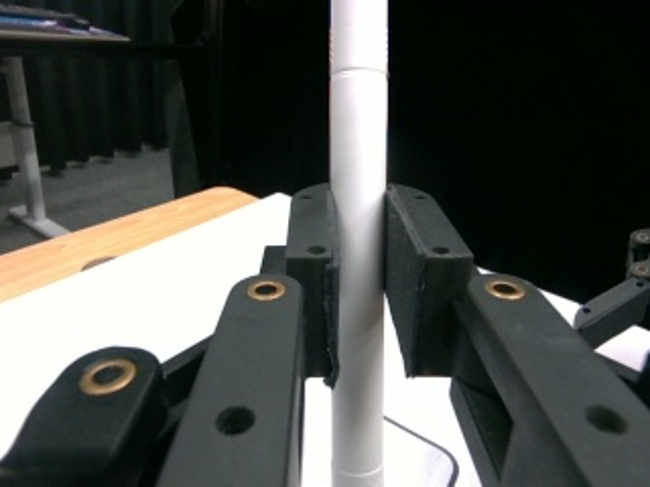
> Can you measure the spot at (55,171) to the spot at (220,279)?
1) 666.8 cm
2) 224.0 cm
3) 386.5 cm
2
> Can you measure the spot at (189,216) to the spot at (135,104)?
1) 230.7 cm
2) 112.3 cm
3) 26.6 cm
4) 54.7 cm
1
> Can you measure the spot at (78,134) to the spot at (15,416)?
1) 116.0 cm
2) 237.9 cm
2
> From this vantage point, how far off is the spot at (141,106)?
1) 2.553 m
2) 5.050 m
1
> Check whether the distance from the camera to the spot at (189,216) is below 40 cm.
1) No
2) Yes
1
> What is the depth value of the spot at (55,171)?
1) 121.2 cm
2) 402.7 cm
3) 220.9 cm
3
